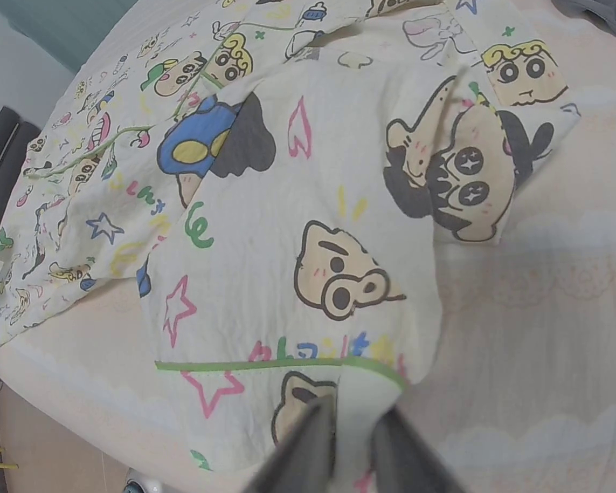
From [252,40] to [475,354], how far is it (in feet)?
0.770

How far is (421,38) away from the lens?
5.12 inches

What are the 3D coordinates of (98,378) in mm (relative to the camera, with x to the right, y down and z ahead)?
(-131, 79, 142)

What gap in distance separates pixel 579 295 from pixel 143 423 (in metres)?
0.210

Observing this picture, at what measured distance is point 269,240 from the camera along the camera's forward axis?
10.3 cm

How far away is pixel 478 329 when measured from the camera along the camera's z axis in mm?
85

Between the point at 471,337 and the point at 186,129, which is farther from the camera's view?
the point at 186,129

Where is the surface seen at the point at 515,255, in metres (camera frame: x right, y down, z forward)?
(0.077, 0.003, 0.087)

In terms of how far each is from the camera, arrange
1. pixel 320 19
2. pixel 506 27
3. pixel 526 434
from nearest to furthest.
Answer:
pixel 526 434 < pixel 506 27 < pixel 320 19

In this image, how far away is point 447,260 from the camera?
0.317ft

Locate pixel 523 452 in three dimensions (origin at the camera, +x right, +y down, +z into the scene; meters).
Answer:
(0.073, 0.073, 0.065)

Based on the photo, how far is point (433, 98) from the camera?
0.083 metres

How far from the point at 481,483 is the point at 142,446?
165mm

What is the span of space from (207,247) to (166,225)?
4.1 cm

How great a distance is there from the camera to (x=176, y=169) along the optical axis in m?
0.121

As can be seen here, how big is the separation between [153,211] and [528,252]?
0.564 feet

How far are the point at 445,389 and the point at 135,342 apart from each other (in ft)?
0.494

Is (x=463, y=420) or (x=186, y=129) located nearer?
(x=463, y=420)

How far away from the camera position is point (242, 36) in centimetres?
17.8

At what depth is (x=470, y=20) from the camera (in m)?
0.116

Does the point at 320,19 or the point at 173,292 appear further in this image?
the point at 320,19

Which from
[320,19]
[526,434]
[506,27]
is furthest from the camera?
[320,19]

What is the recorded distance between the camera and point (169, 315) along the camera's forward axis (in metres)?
0.106
